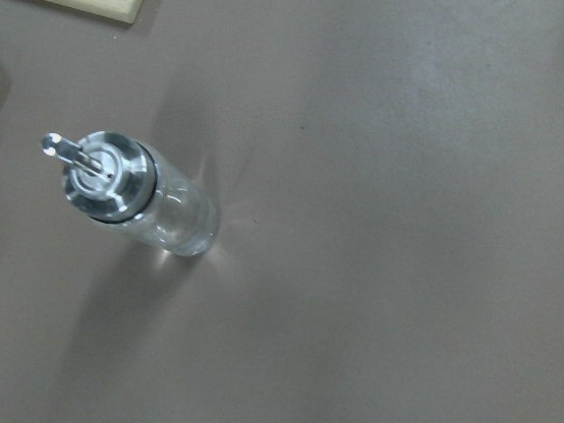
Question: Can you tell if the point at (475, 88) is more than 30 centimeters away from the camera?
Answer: Yes.

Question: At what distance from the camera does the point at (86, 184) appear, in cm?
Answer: 26 centimeters.

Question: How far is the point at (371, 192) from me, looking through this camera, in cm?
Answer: 42 centimeters.

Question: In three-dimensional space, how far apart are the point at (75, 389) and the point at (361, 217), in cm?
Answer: 30 centimeters.

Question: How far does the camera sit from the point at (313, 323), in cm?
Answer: 40 centimeters.

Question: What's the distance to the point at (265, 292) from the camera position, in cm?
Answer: 41 centimeters.

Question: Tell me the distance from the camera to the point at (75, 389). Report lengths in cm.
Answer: 41 centimeters.

